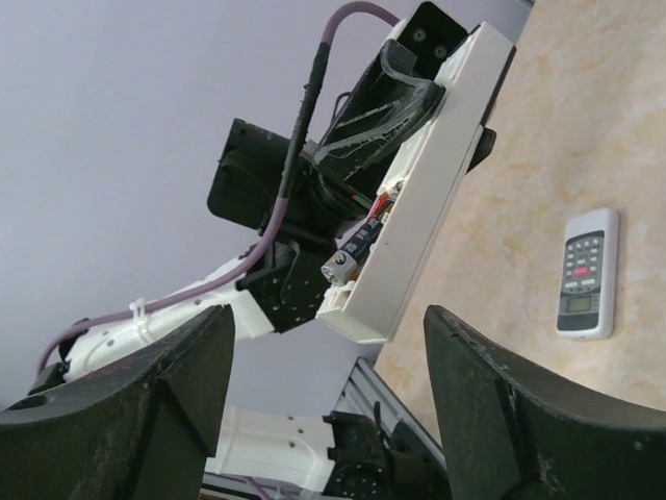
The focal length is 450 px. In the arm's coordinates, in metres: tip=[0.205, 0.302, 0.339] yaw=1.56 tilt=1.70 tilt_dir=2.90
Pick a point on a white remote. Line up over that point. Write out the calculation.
White remote: at (585, 322)
Where the gripper would land: (365, 331)
Error right in the image ≈ -0.046 m (measured parallel to the ground, though from here the point appears right of the landing spot)
Error up in the image ≈ 0.196 m
Image right, in the arm's axes = (cos(yaw), sin(yaw)) = (cos(1.56), sin(1.56)) = (0.011, 1.000)
Image up, in the arm's axes = (-sin(yaw), cos(yaw)) = (-1.000, 0.011)
Move = error right × image right + error up × image up = -0.046 × (0.011, 1.000) + 0.196 × (-1.000, 0.011) = (-0.197, -0.044) m
Target = tip + move = (0.205, 0.302) + (-0.197, -0.044) = (0.008, 0.258) m
Length of the move = √((-0.197)² + (-0.044)²) = 0.202 m
Lined up already (within 0.02 m)? 0.202 ≥ 0.02, so no
